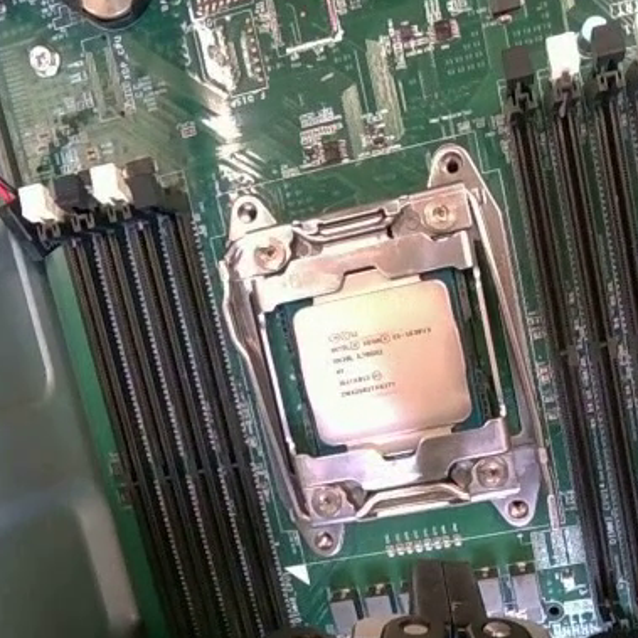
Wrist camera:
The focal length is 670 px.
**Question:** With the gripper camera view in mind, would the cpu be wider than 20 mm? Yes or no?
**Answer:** Yes

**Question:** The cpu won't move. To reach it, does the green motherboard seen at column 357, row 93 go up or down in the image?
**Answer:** Down

